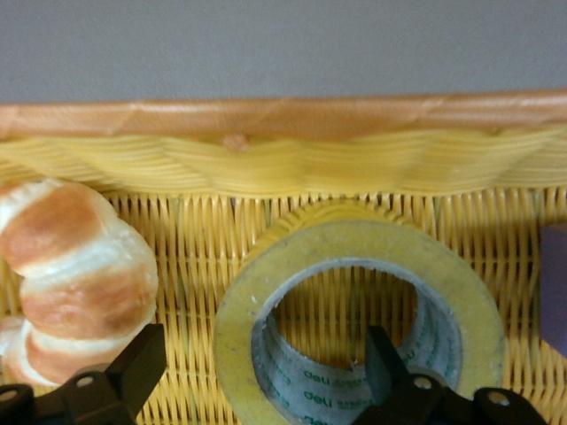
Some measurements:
In this camera frame, is the croissant above or below where the gripper is pointing, i.e. should it move up or down?
up
how to center the jaws on the tape? left or right, up or down, how much
I need it in inches.
right: 1.4 in / up: 2.2 in
The tray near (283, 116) - up or down from the tool axis in the wrist image?
up
Should the TCP slide left or right to align with the croissant?
left
Looking at the image, how far left or right of the fingertips is the tray (inches)?
right: 0.4 in
